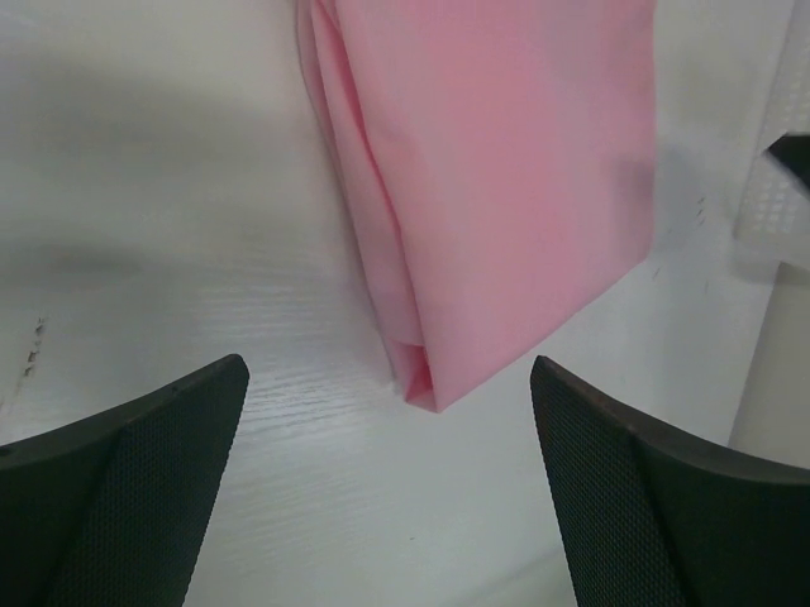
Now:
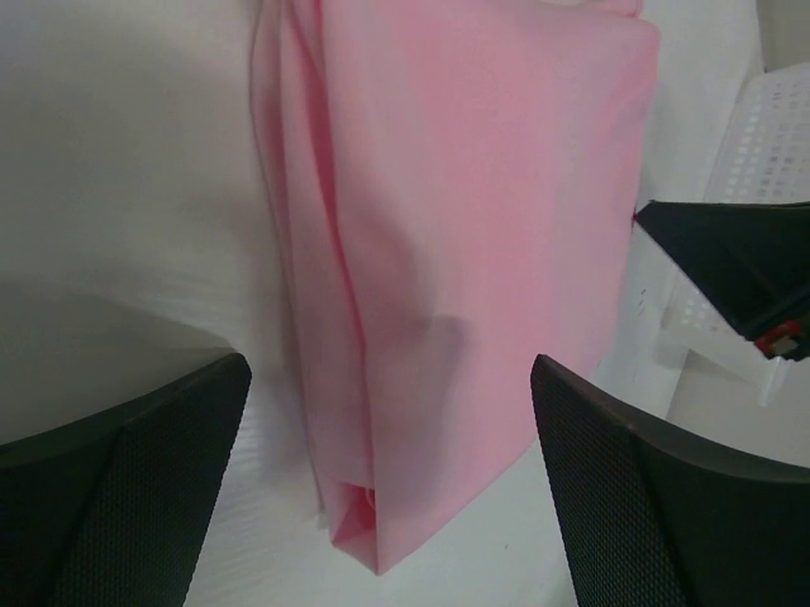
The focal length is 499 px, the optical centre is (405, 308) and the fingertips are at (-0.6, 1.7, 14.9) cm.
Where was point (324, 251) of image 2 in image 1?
[367, 174]
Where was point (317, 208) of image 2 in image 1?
[354, 135]
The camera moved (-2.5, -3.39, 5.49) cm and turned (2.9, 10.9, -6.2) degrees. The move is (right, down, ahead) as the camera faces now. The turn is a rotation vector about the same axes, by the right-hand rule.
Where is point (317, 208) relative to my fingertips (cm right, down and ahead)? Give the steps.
In image 1: (354, 135)
Lens distortion: small
With the camera's turn undone = (354, 135) rotated by (-2.9, -10.9, 6.2) degrees = (275, 148)
Shift in y = 148 − 208 = -60 px
Pixels from centre = 148 − 308 = -160 px
Depth = (focal length × move down − pixels from centre × move ahead) / shift = (499 × (-3.39) − (-160) × 5.49) / (-60) = (-1691.61 − (-878.4)) / (-60) = -813.21 / (-60) = 13.6 cm
Right of the camera = (x − centre x) × depth / focal length = (317 − 405) × 13.6 / 499 = -2.4 cm
Down from the camera = (y − centre y) × depth / focal length = (208 − 308) × 13.6 / 499 = -2.7 cm
Offset = (right, down, depth) − fingertips = (-2.4, -2.7, 13.6) − (-0.6, 1.7, 14.9) = (-1.8, -4.4, -1.3) cm
Would closing now pinch that exact spot? no
